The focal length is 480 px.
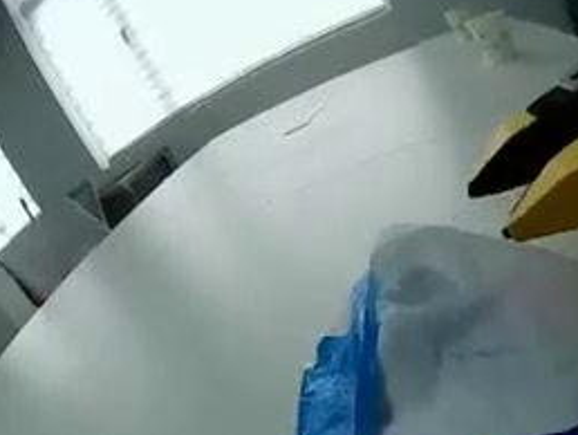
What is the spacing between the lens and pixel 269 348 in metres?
0.303

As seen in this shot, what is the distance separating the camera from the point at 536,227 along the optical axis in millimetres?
157

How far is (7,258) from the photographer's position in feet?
4.621

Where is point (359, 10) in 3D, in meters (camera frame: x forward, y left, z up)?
(1.984, -0.272, 0.946)

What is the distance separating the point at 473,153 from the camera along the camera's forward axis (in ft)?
1.356

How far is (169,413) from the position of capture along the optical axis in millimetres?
301

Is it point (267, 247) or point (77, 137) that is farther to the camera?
point (77, 137)

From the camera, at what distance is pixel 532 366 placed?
0.479ft

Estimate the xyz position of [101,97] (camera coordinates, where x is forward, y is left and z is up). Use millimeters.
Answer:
(2540, 1084, 724)

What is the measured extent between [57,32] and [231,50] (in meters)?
1.128

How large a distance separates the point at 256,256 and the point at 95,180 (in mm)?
2613

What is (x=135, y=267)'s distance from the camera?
0.710 meters

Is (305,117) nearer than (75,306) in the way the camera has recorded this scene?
No

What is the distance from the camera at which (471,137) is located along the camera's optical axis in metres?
0.452

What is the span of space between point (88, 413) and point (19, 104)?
2.923m

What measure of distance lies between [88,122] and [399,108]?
241.5 cm

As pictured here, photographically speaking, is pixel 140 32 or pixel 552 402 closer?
pixel 552 402
